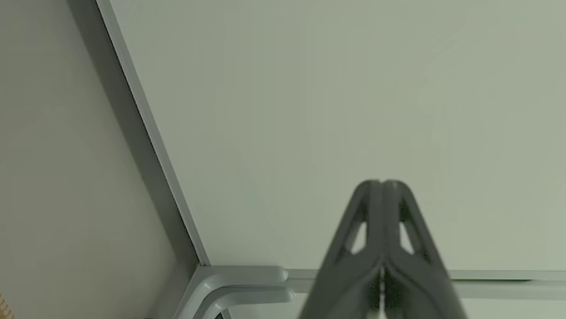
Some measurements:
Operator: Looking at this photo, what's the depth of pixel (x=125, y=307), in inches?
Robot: Roughly 33.7 inches.
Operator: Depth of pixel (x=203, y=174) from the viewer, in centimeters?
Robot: Roughly 84.3 centimeters.
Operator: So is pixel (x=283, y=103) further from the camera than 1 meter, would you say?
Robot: Nope.
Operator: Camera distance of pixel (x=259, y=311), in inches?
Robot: Roughly 41.2 inches.
